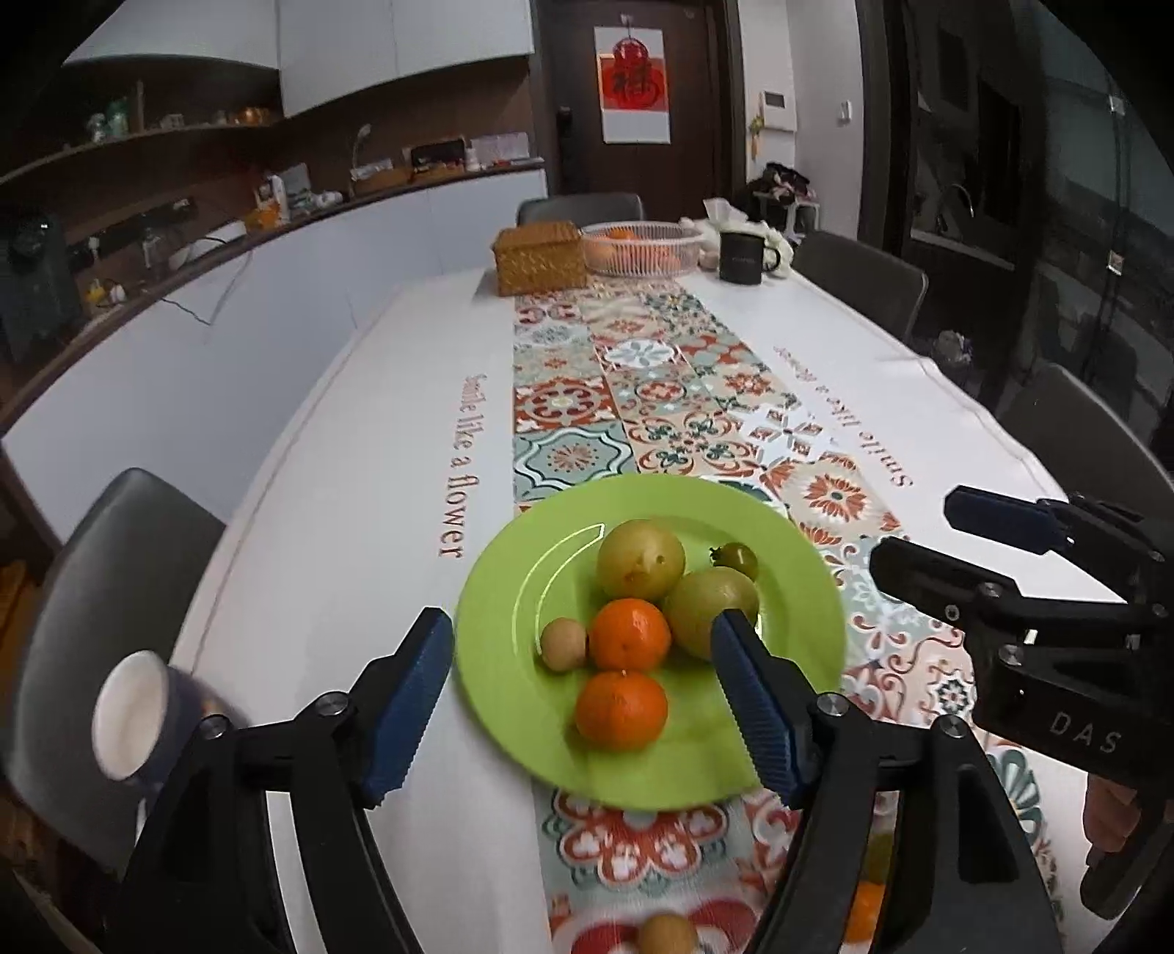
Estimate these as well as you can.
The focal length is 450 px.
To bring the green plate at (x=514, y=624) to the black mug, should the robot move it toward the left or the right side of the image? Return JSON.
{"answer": "right"}
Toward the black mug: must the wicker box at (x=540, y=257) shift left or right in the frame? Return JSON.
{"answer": "right"}
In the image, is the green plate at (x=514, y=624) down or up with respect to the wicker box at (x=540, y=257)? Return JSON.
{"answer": "down"}
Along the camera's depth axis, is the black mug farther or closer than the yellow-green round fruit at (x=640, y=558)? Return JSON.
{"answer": "farther"}
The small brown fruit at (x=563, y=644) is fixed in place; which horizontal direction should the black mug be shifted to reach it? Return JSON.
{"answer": "left"}
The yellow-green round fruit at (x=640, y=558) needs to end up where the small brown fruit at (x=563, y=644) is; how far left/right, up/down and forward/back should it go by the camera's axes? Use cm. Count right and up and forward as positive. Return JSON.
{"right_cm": -3.9, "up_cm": -4.2, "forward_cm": -1.1}
